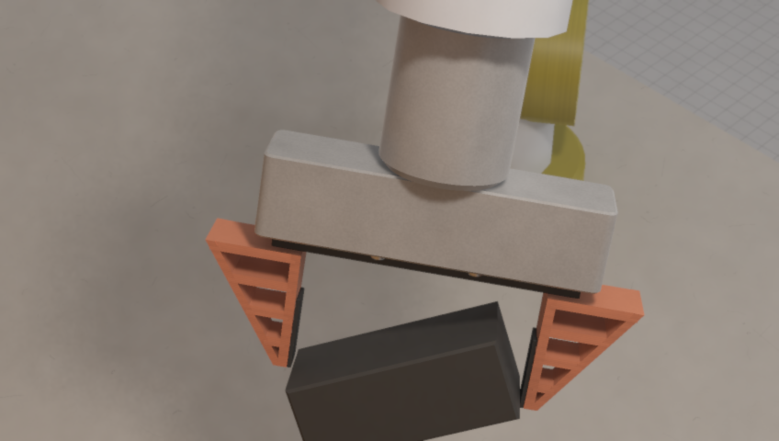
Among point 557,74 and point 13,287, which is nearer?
point 557,74

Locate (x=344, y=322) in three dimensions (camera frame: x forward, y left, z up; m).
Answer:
(0.960, 0.029, -0.066)

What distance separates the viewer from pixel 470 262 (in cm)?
50.8

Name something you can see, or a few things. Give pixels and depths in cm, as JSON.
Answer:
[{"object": "block", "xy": [408, 380], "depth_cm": 52.2}]

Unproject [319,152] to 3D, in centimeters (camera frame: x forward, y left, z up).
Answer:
(51.0, 2.4, 2.3)

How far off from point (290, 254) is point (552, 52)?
1.447 feet

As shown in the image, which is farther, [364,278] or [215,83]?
[215,83]

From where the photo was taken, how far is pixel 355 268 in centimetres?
99.4

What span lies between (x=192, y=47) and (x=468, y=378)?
2.299 feet

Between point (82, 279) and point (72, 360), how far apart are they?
7.0cm

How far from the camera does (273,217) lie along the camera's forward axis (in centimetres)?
50.8

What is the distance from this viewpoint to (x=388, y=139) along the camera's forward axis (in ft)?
1.64

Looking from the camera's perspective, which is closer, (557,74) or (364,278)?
(557,74)

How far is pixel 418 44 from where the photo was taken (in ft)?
1.58

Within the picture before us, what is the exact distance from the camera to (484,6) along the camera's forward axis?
18.12 inches

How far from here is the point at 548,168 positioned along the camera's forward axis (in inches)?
39.85

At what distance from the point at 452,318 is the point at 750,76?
6.823ft

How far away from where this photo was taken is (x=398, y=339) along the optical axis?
0.54 metres
